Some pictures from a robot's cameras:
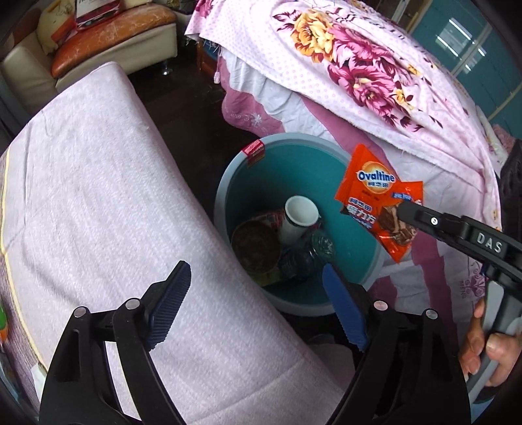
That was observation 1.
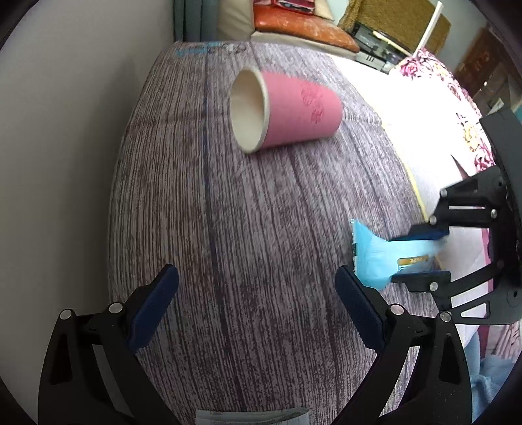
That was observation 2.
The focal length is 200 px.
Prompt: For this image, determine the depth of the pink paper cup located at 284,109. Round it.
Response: ~13 centimetres.

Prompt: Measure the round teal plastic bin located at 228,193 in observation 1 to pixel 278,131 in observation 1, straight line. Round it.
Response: ~34 centimetres.

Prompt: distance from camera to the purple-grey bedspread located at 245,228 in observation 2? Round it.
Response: ~15 centimetres.

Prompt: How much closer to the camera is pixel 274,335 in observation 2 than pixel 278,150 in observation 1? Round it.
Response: 15 centimetres.

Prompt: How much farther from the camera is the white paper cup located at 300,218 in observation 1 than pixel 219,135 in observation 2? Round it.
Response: 14 centimetres.

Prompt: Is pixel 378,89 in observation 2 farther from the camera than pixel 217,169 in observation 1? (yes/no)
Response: No.

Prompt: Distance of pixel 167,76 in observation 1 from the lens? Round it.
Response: ~90 centimetres.

